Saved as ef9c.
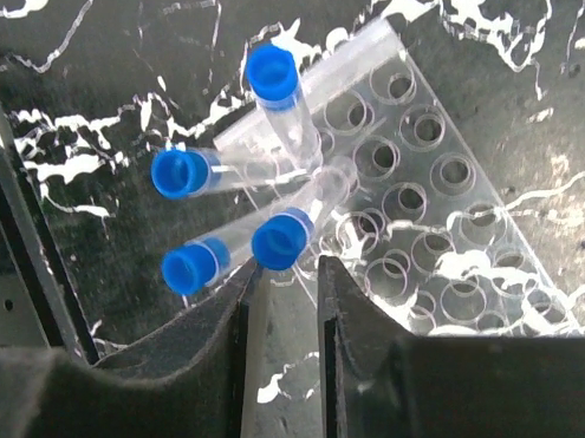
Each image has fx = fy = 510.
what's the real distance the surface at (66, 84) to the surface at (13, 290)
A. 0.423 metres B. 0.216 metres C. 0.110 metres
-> C
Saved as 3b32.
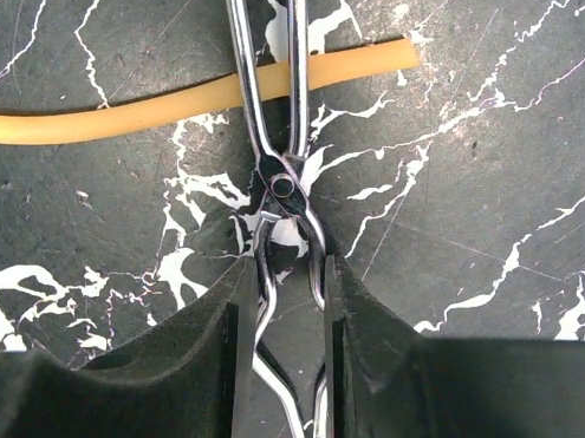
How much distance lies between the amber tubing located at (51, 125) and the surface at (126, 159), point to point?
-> 0.020 metres
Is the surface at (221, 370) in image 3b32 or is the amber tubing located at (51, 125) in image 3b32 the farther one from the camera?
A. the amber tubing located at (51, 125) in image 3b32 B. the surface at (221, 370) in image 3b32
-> A
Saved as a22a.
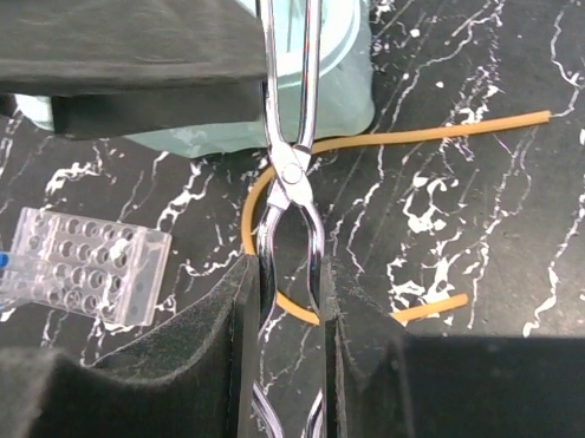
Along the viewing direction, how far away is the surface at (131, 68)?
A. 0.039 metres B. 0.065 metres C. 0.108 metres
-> C
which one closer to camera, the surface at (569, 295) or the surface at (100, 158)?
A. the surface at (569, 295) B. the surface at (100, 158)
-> A
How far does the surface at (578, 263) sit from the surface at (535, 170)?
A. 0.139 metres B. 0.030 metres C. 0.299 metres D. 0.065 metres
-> D
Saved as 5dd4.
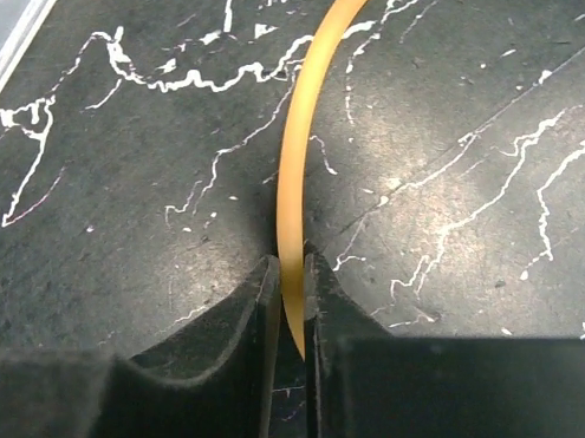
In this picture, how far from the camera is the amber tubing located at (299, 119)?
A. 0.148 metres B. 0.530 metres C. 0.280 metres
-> A
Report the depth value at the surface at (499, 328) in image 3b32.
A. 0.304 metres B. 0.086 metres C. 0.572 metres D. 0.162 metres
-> D
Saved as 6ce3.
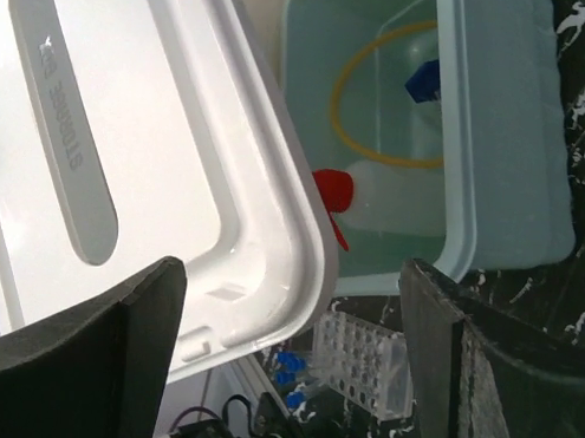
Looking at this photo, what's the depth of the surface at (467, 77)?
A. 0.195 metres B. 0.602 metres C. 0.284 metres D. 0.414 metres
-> C
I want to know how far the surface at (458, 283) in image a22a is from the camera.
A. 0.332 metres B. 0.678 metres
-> A
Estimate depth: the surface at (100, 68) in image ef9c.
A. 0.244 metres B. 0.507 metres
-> A
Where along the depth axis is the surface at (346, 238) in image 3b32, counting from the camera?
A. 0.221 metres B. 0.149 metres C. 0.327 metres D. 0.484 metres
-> B
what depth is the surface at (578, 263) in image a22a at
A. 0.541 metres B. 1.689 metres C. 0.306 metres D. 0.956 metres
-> C
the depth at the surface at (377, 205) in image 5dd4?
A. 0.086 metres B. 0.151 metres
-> B
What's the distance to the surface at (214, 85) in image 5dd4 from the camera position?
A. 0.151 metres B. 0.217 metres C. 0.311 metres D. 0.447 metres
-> A
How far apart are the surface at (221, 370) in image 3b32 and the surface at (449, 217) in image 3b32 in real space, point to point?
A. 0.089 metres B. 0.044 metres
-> A
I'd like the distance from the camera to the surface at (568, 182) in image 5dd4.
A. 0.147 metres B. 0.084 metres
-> A
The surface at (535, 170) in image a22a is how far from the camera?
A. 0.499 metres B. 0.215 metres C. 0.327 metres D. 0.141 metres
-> C
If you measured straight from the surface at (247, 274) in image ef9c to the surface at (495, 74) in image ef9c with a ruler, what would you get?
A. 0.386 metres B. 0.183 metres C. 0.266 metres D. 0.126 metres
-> D
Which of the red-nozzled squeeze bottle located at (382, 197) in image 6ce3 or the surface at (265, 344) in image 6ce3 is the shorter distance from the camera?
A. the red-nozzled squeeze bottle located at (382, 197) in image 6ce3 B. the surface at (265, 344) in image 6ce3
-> B
